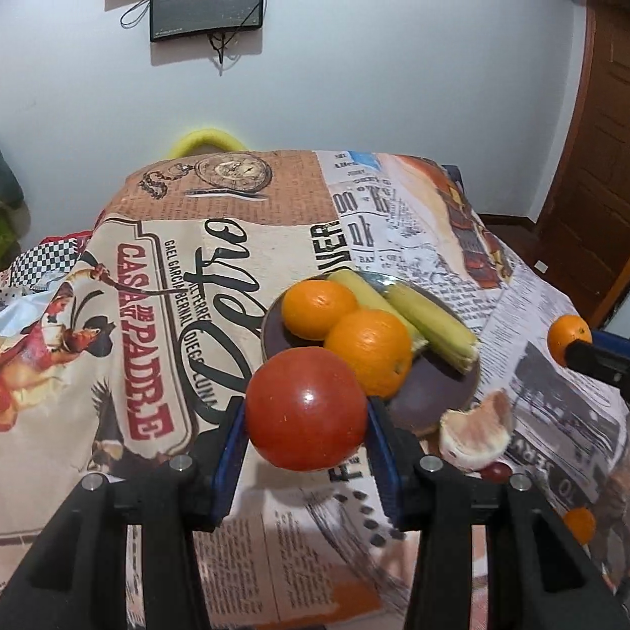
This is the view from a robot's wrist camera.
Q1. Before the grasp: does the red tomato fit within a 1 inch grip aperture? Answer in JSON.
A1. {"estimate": false}

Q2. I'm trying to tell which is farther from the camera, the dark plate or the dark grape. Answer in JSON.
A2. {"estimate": "dark plate"}

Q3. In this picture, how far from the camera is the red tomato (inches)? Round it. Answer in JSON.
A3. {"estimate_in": 4}

